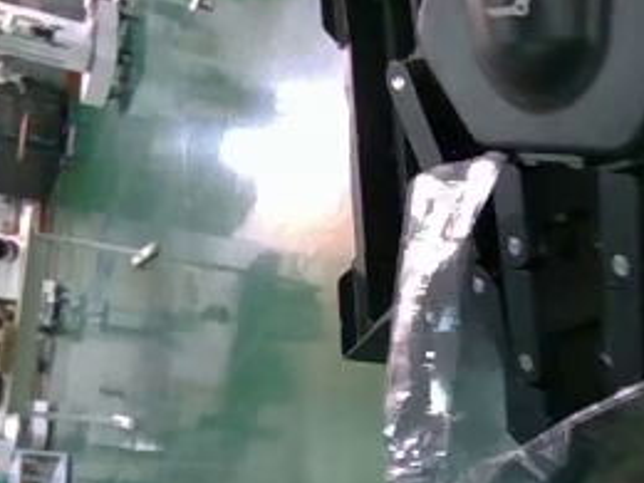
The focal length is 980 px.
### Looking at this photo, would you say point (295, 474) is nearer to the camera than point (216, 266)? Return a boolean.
True

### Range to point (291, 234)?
~3.53 m

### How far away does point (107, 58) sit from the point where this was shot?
~6.41 m

